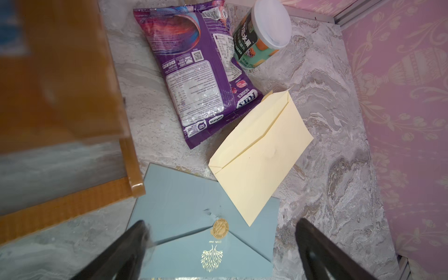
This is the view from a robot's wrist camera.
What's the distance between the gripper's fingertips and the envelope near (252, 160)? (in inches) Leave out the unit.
6.7
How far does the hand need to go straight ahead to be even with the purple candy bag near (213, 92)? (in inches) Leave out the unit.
5.5
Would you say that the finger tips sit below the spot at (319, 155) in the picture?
yes
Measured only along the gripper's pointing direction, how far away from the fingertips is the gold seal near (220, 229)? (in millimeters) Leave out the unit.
78
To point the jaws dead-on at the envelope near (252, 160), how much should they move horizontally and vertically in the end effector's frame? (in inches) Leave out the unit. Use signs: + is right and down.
2.0, 2.3
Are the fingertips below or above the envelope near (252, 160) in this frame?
below
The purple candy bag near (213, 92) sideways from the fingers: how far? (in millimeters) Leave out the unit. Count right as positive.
-10
